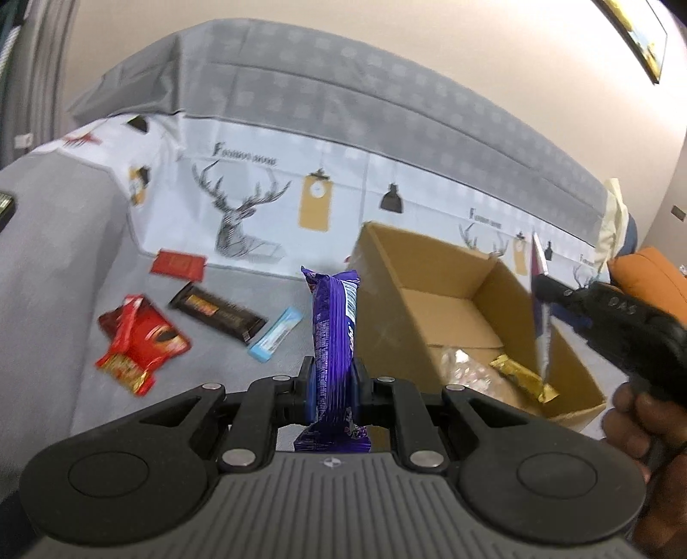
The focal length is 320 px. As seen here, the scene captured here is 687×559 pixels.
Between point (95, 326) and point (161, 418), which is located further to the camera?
point (95, 326)

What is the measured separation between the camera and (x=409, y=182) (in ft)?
2.289

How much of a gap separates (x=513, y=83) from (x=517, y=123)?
196mm

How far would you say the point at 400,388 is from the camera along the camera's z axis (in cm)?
9.7

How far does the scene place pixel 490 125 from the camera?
705 millimetres

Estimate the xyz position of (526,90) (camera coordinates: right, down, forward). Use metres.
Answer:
(0.638, -0.658, 0.768)

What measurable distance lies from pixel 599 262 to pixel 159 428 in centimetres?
155.2

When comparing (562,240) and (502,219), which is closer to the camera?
(502,219)

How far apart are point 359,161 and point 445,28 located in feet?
1.773

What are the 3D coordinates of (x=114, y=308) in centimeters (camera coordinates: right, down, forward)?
(-28.2, 2.5, 34.1)

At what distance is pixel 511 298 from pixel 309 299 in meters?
0.355

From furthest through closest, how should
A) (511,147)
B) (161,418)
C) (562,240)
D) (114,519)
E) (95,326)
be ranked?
(562,240) > (511,147) > (95,326) > (161,418) > (114,519)

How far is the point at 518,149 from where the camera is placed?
75.1cm

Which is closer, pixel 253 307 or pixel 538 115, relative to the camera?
pixel 253 307

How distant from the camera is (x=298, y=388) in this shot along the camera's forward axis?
103 millimetres

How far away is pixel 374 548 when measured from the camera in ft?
0.123

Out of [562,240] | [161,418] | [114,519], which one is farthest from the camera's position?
[562,240]

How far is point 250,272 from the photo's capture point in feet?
1.643

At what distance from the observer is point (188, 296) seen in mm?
394

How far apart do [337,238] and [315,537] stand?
608mm

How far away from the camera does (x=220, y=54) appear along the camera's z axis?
0.506 metres

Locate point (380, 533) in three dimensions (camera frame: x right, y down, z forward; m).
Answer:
(0.008, 0.040, 0.041)
